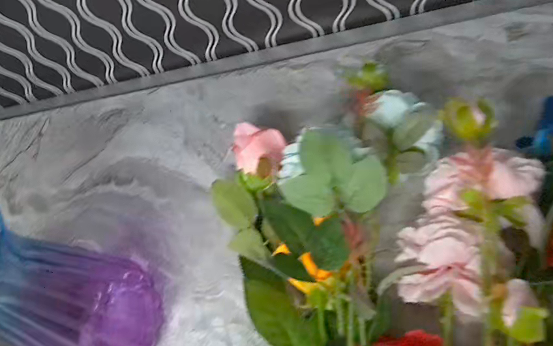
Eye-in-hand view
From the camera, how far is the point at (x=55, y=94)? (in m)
0.653 m from the camera.
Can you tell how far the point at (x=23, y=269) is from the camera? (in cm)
The camera is 28.9 cm from the point at (x=23, y=269).
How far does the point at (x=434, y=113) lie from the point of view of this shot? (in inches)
Roughly 14.9 in.
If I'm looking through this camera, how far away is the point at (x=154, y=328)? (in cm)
Looks like 42.0 cm.
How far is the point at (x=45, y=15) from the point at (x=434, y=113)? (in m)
About 0.471 m.
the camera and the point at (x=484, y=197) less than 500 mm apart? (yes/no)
Yes.
